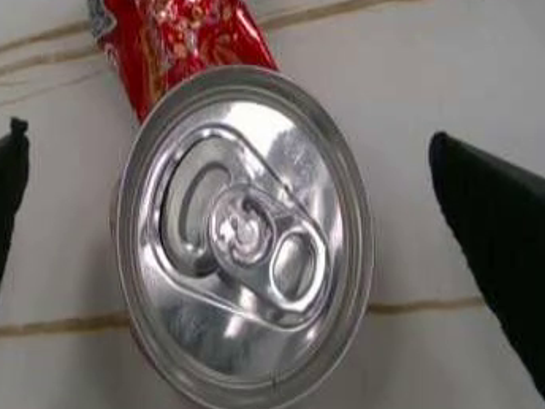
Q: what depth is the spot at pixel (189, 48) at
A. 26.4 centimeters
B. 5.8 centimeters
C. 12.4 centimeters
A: C.
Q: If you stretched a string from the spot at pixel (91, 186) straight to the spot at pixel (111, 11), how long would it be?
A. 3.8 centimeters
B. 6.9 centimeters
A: A.
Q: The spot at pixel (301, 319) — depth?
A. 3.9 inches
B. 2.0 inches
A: A.
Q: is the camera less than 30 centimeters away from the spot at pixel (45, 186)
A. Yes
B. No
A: A.
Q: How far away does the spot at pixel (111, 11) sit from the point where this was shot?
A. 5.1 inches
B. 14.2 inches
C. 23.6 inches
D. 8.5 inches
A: A.
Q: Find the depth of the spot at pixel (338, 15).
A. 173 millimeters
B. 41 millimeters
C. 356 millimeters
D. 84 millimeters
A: A.
